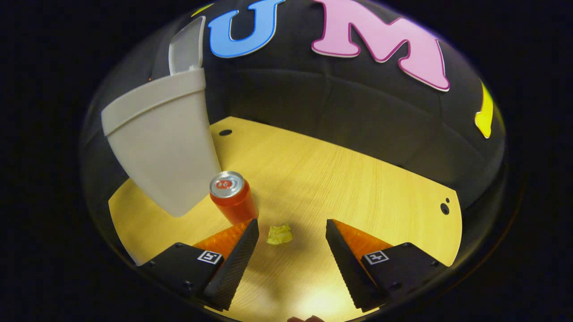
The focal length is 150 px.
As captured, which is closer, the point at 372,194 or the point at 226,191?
the point at 226,191

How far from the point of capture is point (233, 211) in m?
0.170

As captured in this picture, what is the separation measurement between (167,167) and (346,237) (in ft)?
0.898

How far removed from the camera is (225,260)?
0.218ft

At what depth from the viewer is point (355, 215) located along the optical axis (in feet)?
0.843

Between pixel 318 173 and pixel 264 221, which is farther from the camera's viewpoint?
pixel 318 173

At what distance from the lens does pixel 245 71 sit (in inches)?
14.24

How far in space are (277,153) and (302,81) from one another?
244 millimetres

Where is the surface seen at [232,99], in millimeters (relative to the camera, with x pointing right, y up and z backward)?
(-229, 299, -493)

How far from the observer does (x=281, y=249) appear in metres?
0.207

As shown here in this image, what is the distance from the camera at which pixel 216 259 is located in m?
0.061

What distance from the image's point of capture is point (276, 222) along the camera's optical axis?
0.250m

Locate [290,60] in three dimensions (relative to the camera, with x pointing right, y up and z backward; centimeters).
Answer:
(0.6, 31.6, -28.7)

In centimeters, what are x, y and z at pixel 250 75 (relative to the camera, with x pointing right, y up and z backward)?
(-12.3, 32.9, -37.1)

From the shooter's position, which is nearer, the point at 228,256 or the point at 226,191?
the point at 228,256

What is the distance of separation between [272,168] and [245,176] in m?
0.071

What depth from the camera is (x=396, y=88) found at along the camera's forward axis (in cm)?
21.1

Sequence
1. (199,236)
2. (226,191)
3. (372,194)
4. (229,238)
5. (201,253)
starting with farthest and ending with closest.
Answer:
(372,194), (199,236), (226,191), (229,238), (201,253)

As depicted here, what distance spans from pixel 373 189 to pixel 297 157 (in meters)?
0.225

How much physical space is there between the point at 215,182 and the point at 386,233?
13.18 inches

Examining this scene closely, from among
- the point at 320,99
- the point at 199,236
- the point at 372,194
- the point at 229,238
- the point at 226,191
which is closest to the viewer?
the point at 229,238

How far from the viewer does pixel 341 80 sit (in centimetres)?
27.6

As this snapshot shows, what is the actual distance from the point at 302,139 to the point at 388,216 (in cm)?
36.4
